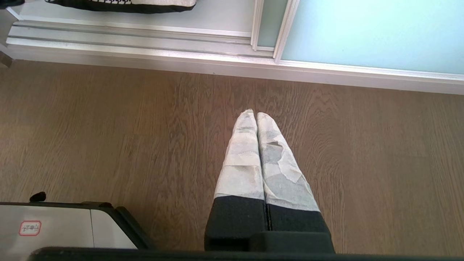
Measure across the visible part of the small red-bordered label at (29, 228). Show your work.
Actual size ≈ 3.4 cm
Edges: (19, 228), (40, 228)
Size in the image = 40 − 19 = 21 px
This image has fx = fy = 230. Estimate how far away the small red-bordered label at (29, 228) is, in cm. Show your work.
Distance from the camera = focal length × actual size / size in the image = 230 × 3.4 / 21 = 37.2 cm
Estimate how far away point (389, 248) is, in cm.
61.7
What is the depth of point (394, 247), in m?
0.619
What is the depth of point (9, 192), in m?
0.634
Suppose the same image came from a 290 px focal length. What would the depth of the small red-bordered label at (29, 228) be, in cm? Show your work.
Distance from the camera = focal length × actual size / size in the image = 290 × 3.4 / 21 = 47.0 cm
